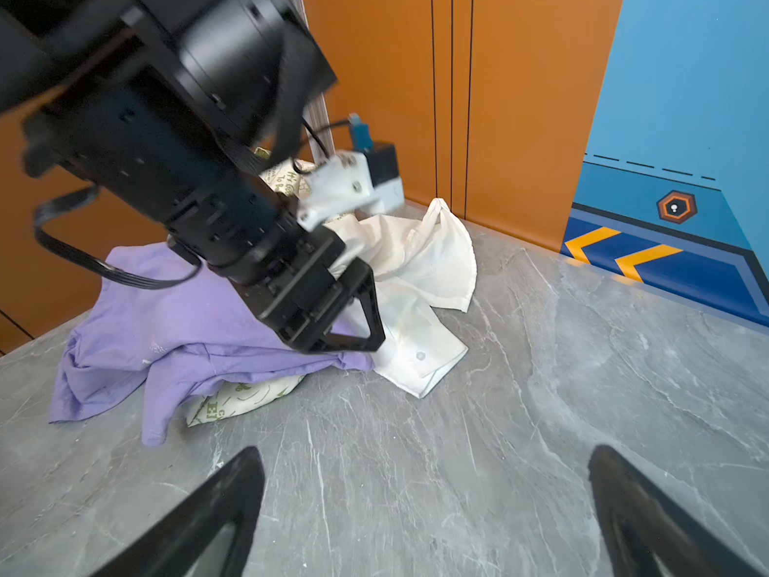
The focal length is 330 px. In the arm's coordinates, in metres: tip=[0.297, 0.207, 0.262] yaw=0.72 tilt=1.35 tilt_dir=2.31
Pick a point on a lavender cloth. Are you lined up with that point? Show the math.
Lavender cloth: pixel (184, 339)
Where the gripper would land if lowered straight down: below the picture
Error right in the picture ≈ -0.249 m
Error up in the picture ≈ 0.176 m
Picture right, in the arm's axes = (cos(yaw), sin(yaw)) = (cos(0.72), sin(0.72)) = (0.752, 0.659)
Picture up, in the arm's axes = (-sin(yaw), cos(yaw)) = (-0.659, 0.752)
Move = error right × picture right + error up × picture up = -0.249 × (0.752, 0.659) + 0.176 × (-0.659, 0.752) = (-0.303, -0.032) m
Goal = tip + move = (0.297, 0.207) + (-0.303, -0.032) = (-0.006, 0.175) m
Length of the move = √((-0.303)² + (-0.032)²) = 0.305 m
Lined up (within 0.02 m)? 0.305 ≥ 0.02, so no
